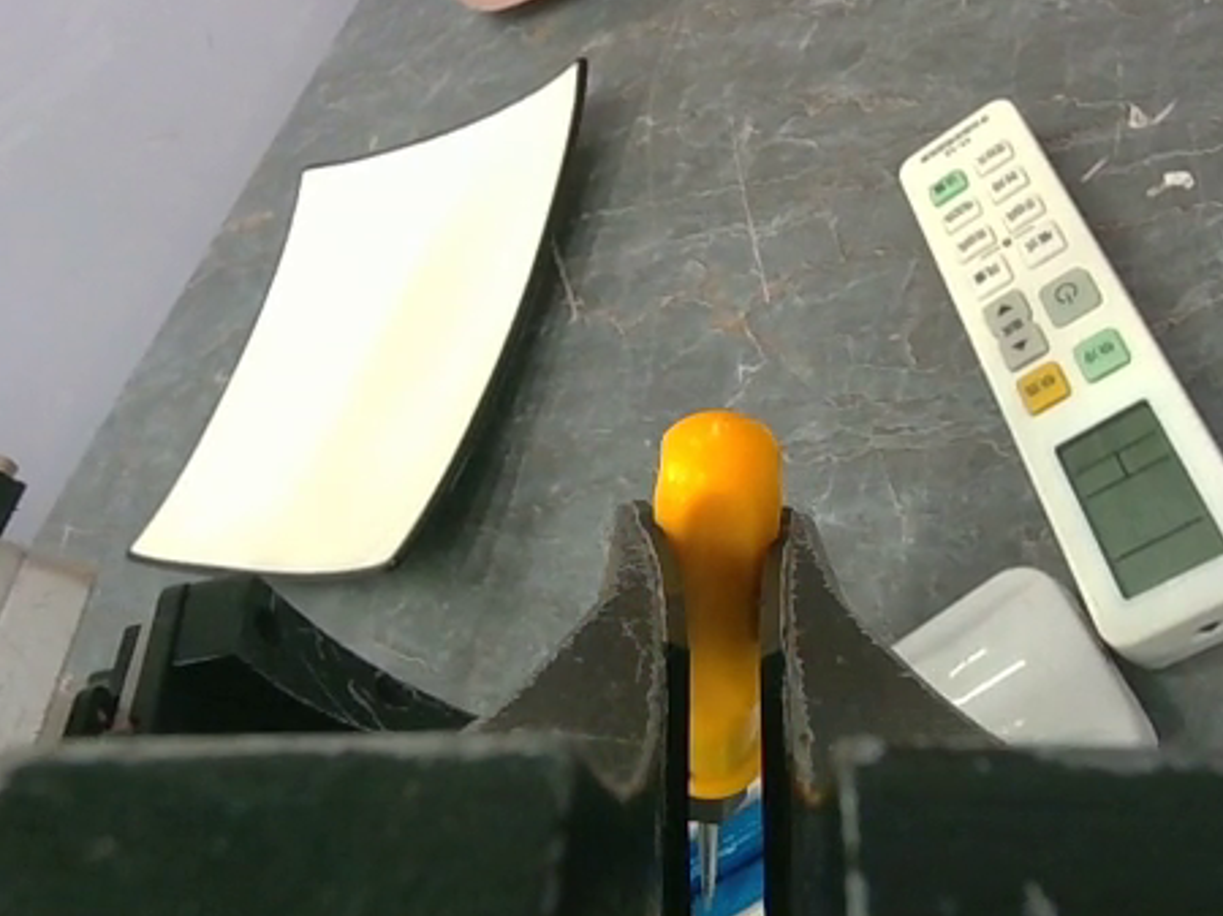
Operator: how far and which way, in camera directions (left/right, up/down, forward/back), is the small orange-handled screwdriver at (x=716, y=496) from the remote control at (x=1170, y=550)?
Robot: 84 millimeters left, 17 millimeters up, 76 millimeters back.
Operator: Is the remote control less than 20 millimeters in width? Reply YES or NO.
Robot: NO.
